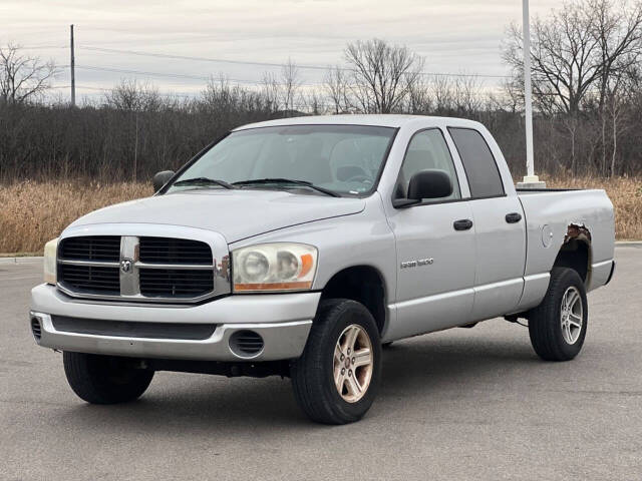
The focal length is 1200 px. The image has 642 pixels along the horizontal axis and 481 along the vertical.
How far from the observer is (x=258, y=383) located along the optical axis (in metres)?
8.91

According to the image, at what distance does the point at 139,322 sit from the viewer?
6801 mm

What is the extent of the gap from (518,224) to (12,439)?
4.08m

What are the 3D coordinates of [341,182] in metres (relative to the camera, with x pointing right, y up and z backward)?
(0.13, 0.38, -7.86)

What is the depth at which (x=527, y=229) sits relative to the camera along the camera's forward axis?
9.16 meters

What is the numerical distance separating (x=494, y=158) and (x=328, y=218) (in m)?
2.48

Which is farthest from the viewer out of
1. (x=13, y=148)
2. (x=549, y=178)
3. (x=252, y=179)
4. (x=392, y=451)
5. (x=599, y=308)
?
(x=13, y=148)

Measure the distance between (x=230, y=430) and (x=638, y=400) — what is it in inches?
109

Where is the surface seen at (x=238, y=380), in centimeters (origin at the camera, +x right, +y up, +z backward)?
(-62, -106, -906)

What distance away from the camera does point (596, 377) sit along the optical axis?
896 centimetres

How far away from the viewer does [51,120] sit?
51969 millimetres

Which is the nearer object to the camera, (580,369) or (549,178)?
(580,369)

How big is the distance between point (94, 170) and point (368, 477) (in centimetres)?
4862

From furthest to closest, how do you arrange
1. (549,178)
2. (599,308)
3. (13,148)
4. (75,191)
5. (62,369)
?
(13,148) > (549,178) > (75,191) > (599,308) > (62,369)

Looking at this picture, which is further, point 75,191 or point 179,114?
point 179,114

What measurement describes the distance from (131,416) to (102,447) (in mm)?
973

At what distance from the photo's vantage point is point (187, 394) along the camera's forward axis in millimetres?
8438

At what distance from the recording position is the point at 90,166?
5316 cm

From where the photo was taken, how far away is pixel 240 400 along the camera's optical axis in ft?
26.9

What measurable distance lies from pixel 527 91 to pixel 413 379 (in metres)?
22.6

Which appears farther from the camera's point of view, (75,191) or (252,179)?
(75,191)

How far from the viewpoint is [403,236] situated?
7691 mm

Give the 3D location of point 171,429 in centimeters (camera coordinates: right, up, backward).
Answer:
(-90, -113, -720)
